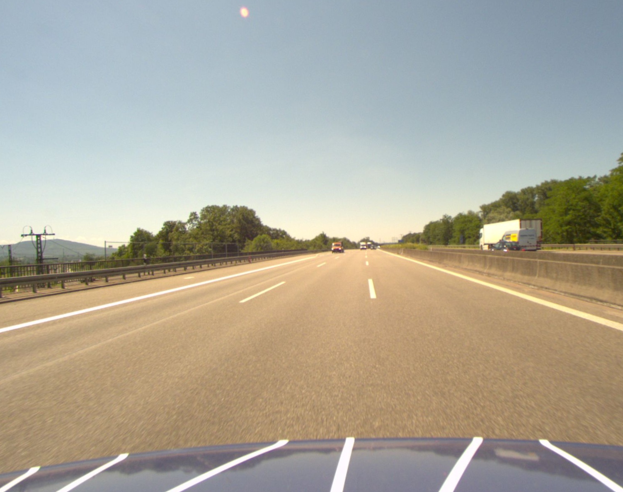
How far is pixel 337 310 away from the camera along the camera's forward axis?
963 centimetres

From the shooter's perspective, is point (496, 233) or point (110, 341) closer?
point (110, 341)

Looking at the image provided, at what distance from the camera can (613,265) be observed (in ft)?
39.8

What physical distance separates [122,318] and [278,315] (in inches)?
152

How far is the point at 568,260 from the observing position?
1503 centimetres

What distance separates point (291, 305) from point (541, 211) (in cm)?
6655

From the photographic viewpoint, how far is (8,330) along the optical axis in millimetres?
9003

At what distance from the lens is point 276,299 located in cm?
1194

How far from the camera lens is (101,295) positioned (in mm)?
15334

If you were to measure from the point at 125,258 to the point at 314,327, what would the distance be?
17.5 meters

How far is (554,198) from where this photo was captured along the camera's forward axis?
2213 inches

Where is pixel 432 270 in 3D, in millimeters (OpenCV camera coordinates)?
(6936, 1421, 20570)

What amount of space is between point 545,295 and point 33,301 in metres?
16.6

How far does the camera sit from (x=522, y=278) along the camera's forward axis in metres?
12.2

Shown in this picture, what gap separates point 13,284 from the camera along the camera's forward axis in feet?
45.6

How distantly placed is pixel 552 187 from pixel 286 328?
6515cm

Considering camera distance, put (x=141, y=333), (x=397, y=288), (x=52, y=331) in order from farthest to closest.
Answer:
(x=397, y=288) → (x=52, y=331) → (x=141, y=333)

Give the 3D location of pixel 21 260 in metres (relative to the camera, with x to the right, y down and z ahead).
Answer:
(-57.53, 2.93, 82.68)

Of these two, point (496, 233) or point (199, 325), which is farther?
point (496, 233)

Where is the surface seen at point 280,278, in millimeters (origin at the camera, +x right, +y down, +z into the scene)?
(-1428, 1700, 19560)

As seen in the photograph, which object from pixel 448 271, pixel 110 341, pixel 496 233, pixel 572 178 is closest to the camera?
pixel 110 341

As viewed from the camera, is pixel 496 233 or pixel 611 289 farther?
pixel 496 233

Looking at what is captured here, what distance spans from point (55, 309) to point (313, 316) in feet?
27.0
